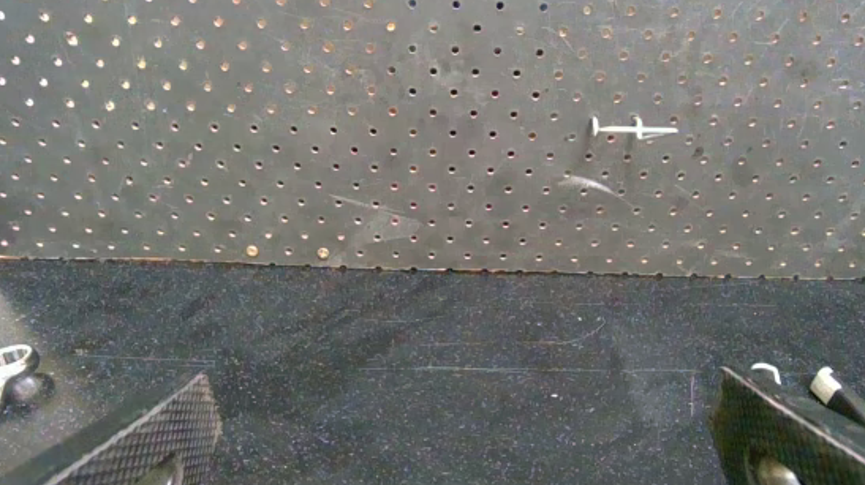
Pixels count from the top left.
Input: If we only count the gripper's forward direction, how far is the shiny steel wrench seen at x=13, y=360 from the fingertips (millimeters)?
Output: Roughly 139 mm.
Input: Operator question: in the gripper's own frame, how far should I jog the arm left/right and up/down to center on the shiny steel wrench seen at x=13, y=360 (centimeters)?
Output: Left by 26.5 cm, down by 13.5 cm.
